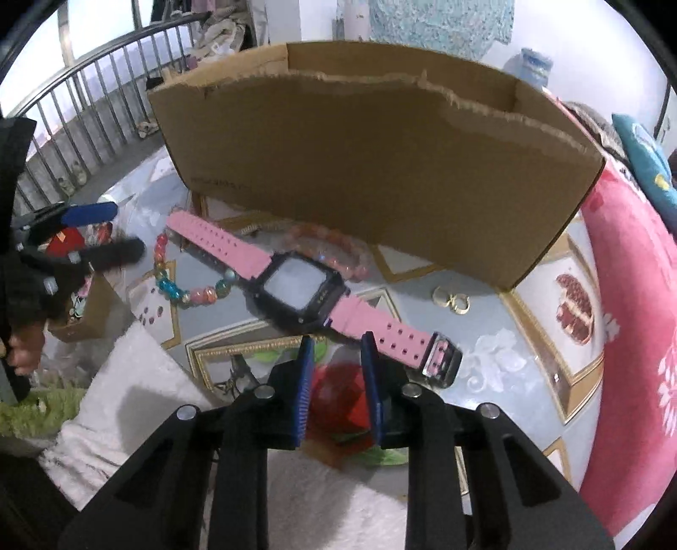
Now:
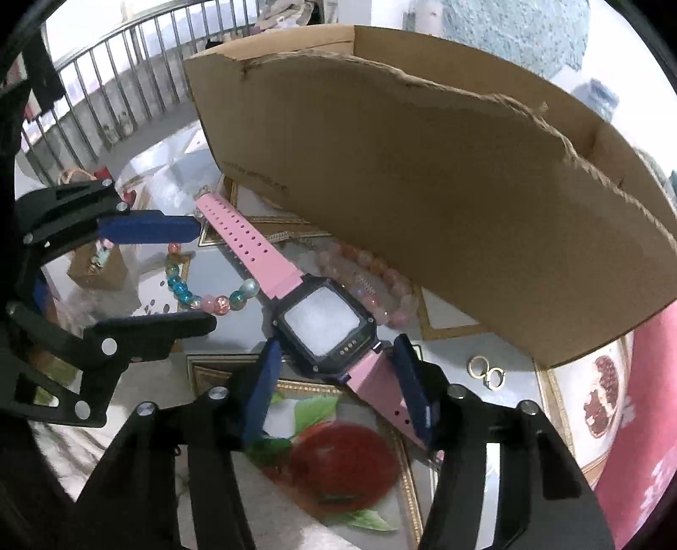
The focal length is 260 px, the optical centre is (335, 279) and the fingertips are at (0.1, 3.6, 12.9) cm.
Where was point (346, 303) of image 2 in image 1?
[313, 266]
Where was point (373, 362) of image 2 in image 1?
[348, 304]
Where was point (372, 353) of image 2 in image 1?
[345, 297]
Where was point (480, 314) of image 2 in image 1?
[431, 255]
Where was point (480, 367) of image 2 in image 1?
[444, 296]
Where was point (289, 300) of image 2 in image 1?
[264, 275]
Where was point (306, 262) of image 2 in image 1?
[275, 244]
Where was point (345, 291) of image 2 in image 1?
[310, 258]
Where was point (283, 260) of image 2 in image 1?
[252, 248]
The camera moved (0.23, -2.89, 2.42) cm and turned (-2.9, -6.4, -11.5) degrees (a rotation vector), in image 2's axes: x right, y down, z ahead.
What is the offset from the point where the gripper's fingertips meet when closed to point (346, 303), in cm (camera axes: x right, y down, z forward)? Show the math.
Match in image 1: (313, 266)
Lens distortion: small
Without the rotation = (313, 266) rotated by (2.9, 6.4, 11.5) degrees = (346, 252)
Disparity in y = 252 - 303 = -51 px
Pixels from centre = 252 - 279 = -27 px
Depth = (focal length * move down - pixels from centre * move ahead) / disparity = (260 * (-2.89) - (-27) * 2.42) / (-51) = (-751.4 - (-65.34)) / (-51) = -686.06 / (-51) = 13.5 cm
Right of the camera = (x - centre x) * depth / focal length = (346 - 335) * 13.5 / 260 = 0.6 cm
Down from the camera = (y - centre y) * depth / focal length = (303 - 279) * 13.5 / 260 = 1.2 cm
From the fingertips = (right, down, depth) - fingertips = (0.6, 1.2, 13.5) - (0.1, 3.6, 12.9) = (0.5, -2.4, 0.6) cm
Is that point where the fingertips would close? no
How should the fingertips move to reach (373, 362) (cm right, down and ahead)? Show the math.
Match in image 1: (348, 304)
Lens distortion: small
Without the rotation = (348, 304) rotated by (2.9, 6.4, 11.5) degrees = (373, 296)
Disparity in y = 296 - 362 = -66 px
Pixels from centre = 296 - 279 = 17 px
Depth = (focal length * move down - pixels from centre * move ahead) / disparity = (260 * (-2.89) - 17 * 2.42) / (-66) = (-751.4 - 41.14) / (-66) = -792.54 / (-66) = 12.0 cm
Right of the camera: about 1.8 cm
Down from the camera: about 4.0 cm
From the fingertips = (right, down, depth) - fingertips = (1.8, 4.0, 12.0) - (0.1, 3.6, 12.9) = (1.7, 0.4, -0.9) cm
Is that point where the fingertips would close? yes
